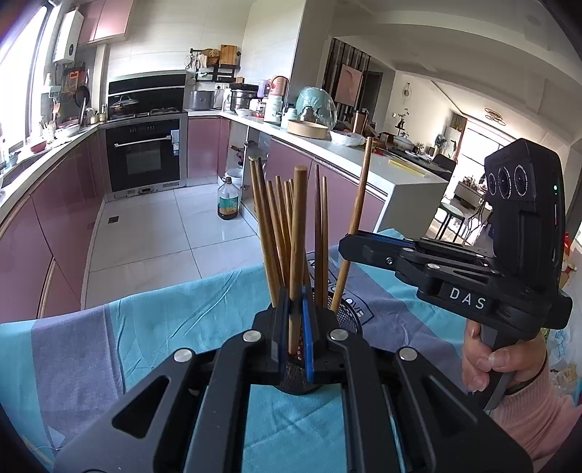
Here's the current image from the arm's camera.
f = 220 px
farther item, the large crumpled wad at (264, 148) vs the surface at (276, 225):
not in frame
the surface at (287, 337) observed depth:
8.1 centimetres
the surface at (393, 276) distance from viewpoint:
46.5 centimetres
